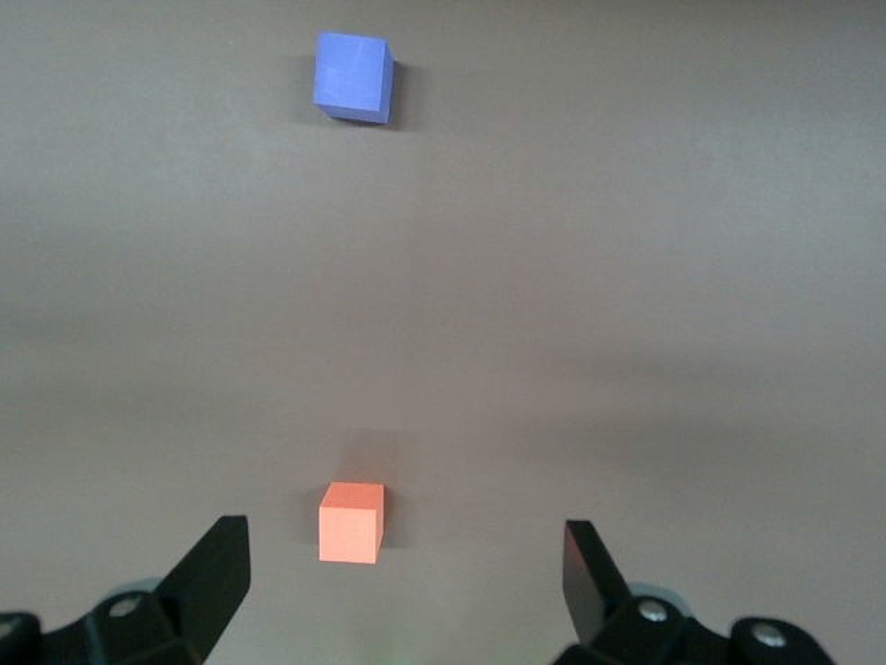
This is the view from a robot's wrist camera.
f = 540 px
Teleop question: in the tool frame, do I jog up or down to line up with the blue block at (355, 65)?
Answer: up
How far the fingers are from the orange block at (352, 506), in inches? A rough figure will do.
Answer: 17 inches
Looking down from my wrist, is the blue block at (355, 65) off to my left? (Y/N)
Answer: Y
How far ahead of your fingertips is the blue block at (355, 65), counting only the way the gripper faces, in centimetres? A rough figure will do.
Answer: 34 centimetres
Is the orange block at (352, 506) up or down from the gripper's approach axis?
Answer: down
